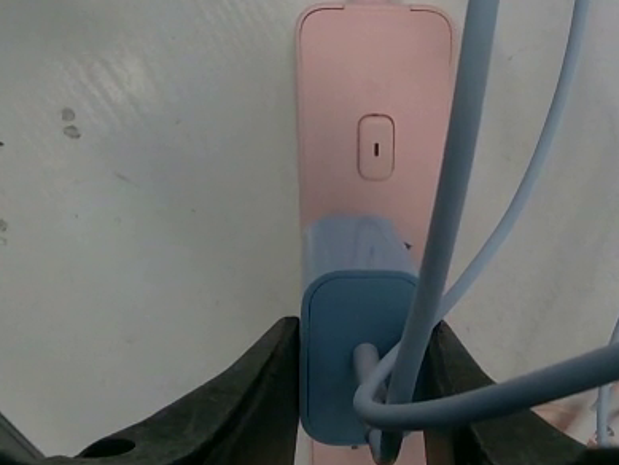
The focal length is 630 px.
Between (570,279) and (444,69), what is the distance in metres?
0.10

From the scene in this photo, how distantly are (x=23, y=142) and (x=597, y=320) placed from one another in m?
0.21

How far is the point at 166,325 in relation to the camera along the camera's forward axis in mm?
224

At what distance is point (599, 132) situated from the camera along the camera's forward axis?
20.6 cm

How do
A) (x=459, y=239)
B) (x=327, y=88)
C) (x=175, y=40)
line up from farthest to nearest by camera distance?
1. (x=459, y=239)
2. (x=175, y=40)
3. (x=327, y=88)

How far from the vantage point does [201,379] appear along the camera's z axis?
23.1 centimetres

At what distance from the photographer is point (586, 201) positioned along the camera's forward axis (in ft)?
0.70

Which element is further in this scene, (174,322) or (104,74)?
(174,322)

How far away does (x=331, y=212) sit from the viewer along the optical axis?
183 mm

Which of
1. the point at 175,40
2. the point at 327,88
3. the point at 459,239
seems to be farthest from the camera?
the point at 459,239

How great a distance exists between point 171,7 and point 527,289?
0.15 meters

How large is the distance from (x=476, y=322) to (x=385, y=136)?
0.292 feet

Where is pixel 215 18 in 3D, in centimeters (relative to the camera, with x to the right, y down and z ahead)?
(-2.7, -6.3, 19.2)

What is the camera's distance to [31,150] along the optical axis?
203 mm

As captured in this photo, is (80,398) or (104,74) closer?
(104,74)

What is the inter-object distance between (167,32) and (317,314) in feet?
0.35

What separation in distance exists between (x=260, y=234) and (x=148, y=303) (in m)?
0.04

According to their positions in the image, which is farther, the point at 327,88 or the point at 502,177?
the point at 502,177

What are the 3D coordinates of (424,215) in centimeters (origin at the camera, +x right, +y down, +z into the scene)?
(3.4, -0.5, 18.4)

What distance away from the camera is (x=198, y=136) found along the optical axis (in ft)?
0.67

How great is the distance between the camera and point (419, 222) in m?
0.18

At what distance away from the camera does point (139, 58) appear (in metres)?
0.20

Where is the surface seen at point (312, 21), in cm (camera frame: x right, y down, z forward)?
(0.1, -5.6, 16.8)
